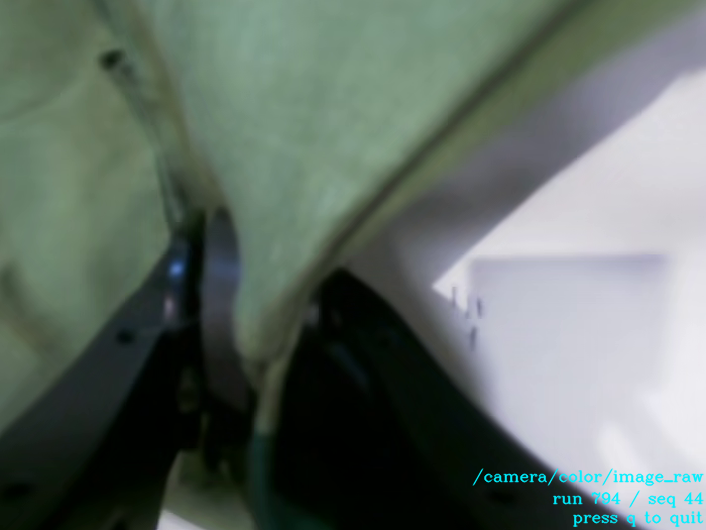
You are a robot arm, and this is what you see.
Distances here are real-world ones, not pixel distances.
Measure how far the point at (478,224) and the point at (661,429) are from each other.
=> 0.066m
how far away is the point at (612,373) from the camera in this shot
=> 0.146m
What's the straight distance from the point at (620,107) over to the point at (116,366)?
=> 0.115m
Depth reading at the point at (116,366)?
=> 0.072m
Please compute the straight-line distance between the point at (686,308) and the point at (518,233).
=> 0.039m
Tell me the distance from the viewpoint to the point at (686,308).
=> 0.139m
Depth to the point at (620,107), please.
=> 0.129m
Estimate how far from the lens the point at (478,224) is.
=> 0.141m
